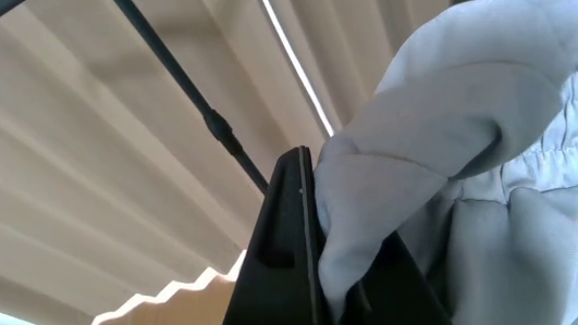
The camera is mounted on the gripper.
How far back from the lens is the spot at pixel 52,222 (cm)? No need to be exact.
Approximately 108 centimeters.
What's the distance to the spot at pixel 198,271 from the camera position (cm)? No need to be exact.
Approximately 141 centimeters.
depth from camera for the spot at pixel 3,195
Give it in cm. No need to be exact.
Approximately 97 centimeters.
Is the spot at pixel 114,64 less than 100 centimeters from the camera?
Yes.
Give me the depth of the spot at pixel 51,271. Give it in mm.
Approximately 1257 millimeters.
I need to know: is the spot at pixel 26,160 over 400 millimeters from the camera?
Yes.
